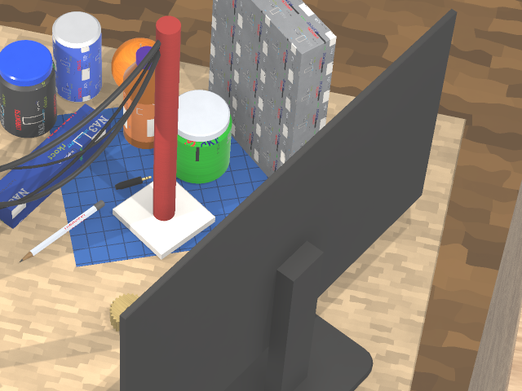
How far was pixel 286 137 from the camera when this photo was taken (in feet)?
8.661

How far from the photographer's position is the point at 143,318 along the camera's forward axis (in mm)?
2081

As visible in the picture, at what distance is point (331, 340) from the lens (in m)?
2.584

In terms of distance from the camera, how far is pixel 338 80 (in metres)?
3.942

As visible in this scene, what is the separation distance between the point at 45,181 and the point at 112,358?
27.1 cm

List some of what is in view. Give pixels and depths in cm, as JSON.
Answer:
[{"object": "can", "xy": [77, 56], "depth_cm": 273.0}, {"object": "jar", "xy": [27, 89], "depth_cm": 268.2}]

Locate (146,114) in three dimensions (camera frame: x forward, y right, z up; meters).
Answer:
(2.708, -0.153, 0.108)

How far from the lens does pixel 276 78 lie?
8.485 ft

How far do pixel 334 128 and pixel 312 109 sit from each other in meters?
0.390

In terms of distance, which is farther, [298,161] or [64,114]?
[64,114]

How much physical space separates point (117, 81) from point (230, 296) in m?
0.626

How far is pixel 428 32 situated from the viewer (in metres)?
2.301

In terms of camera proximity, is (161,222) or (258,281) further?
(161,222)

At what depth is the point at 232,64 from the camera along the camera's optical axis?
2.679m

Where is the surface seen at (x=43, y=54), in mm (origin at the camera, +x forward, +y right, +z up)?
(2696, -289, 187)

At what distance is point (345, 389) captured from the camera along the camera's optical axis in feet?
8.336

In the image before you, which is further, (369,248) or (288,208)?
(369,248)

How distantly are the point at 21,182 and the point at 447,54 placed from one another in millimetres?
627
